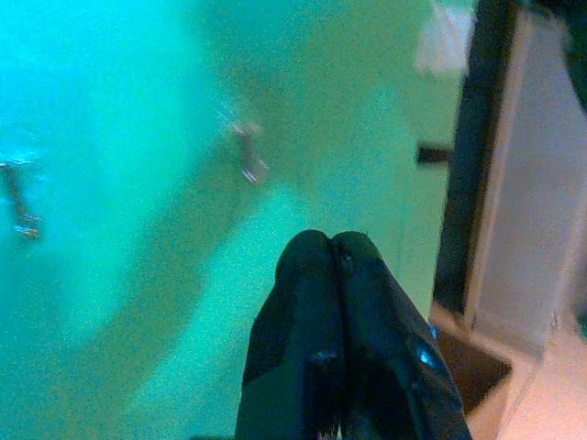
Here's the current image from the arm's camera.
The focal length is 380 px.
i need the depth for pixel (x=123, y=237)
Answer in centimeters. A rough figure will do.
15
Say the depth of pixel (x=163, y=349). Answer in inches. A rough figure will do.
7
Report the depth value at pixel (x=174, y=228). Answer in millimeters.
167
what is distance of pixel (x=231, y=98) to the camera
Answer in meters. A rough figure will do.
0.17
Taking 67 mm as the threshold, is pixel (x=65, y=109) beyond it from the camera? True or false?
True.
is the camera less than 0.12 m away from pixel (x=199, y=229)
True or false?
False.
